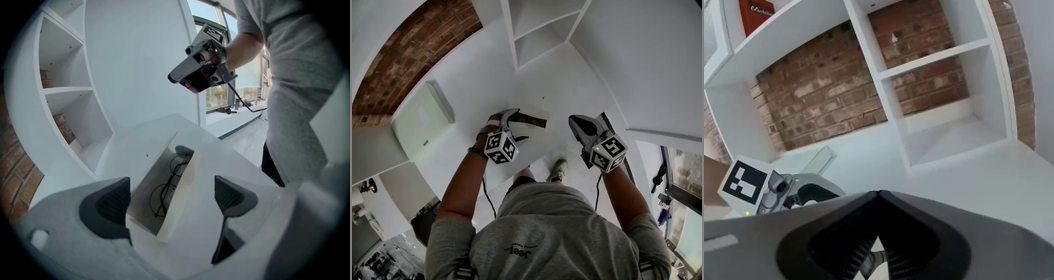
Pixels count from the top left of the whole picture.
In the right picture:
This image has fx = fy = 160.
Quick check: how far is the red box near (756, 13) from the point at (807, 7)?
about 12.6 inches
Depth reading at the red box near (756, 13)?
about 15.7 inches
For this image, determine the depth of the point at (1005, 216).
about 7.9 inches
